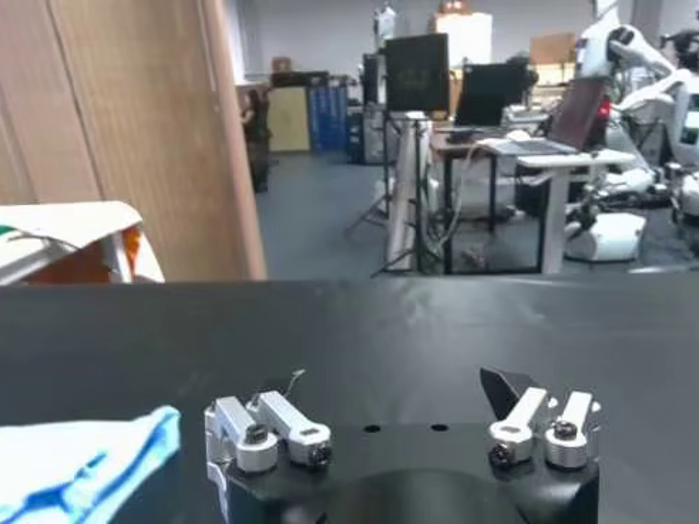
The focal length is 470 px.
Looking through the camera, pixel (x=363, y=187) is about 5.02 m away.
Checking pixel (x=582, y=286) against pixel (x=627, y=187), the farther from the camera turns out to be pixel (x=627, y=187).
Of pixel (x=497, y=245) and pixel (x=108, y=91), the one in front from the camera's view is pixel (x=108, y=91).
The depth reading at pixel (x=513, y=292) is 0.59 m.
